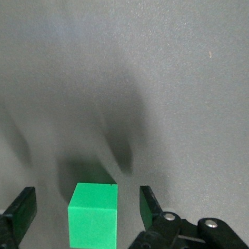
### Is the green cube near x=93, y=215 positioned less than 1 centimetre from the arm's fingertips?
No

